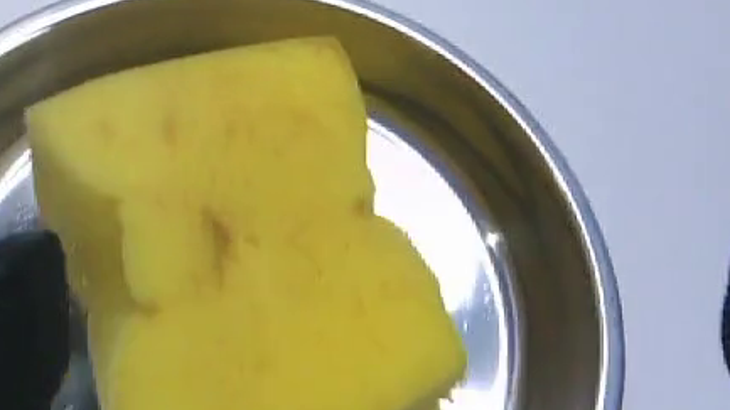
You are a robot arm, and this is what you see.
The left/right gap between the gripper fingers and the plate at (563, 220) measures 2.3 inches right.
From the hand's current position, the sponge at (245, 270) is to the left.
